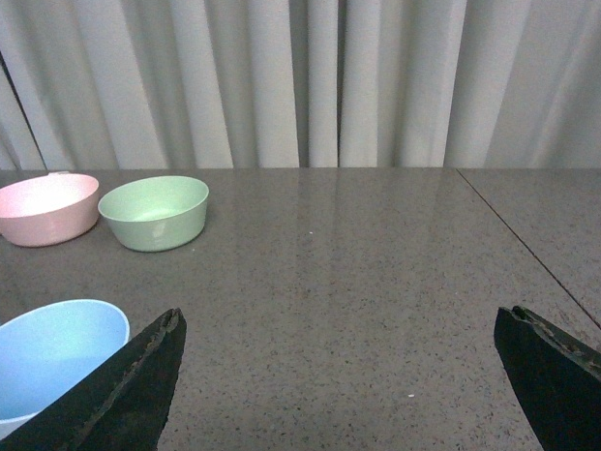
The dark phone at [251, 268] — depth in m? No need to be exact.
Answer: dark phone not found
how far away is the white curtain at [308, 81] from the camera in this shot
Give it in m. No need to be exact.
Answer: 0.59m
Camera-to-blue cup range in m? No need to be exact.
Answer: 0.22m
